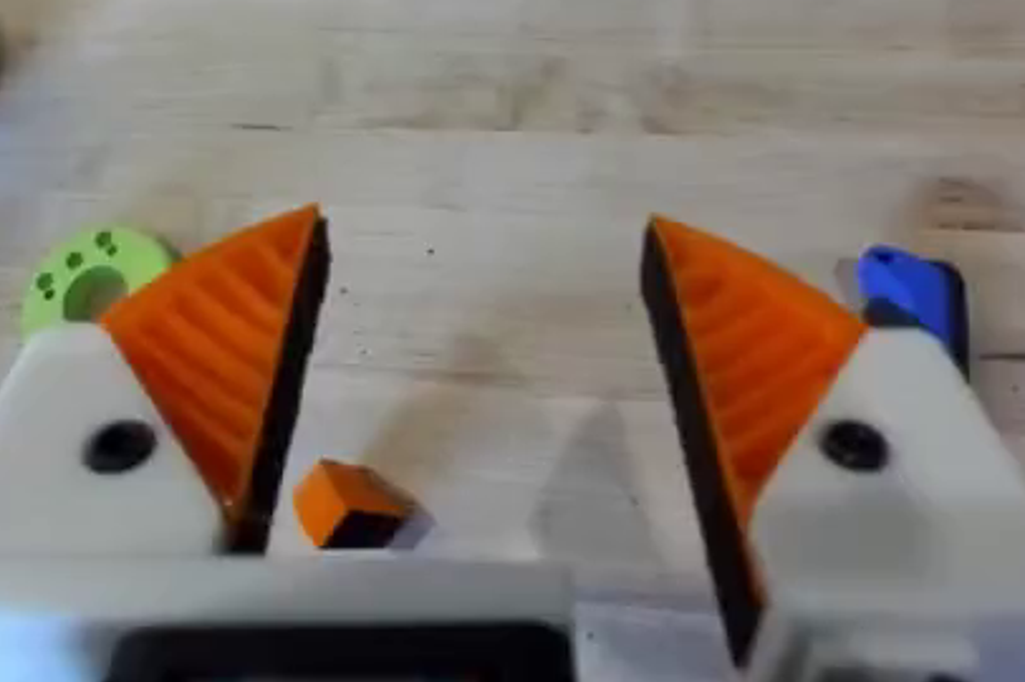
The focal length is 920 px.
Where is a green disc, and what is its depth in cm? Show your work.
Location: (109, 258)
Edges: (21, 321), (145, 235)
Apparent size = √((145 − 21)² + (321 − 235)²) = 151 px
True size ≈ 8.4 cm
Distance from the camera = focal length × true size / apparent size = 920 × 8.4 / 151 = 51.2 cm
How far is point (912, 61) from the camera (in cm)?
46.1
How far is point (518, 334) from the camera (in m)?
0.453
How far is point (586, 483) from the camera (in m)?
0.422
